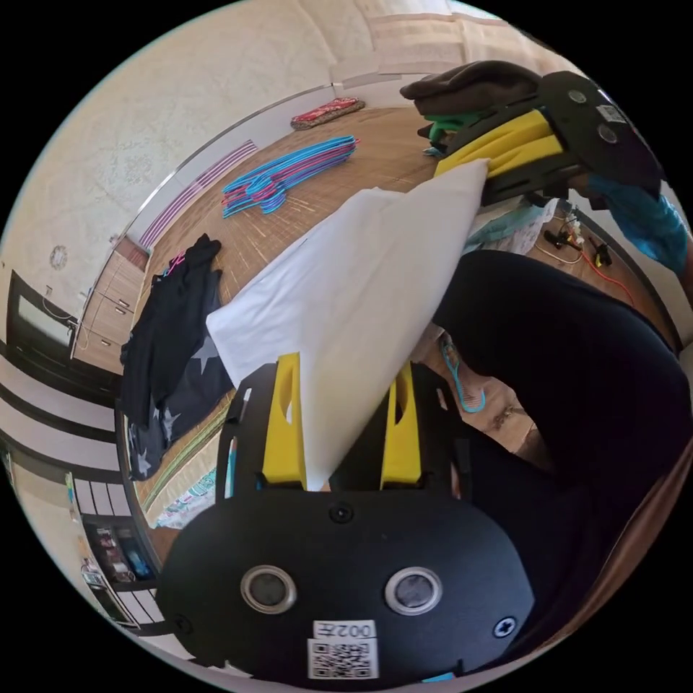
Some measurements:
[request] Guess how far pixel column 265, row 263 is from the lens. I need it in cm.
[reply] 35.3cm
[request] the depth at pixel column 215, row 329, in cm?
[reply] 26.5cm
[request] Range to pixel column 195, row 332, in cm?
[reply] 33.9cm
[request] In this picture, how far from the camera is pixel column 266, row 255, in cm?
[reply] 36.4cm
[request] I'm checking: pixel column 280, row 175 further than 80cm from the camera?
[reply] Nope
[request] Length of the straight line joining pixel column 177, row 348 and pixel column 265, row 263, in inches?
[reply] 10.4in
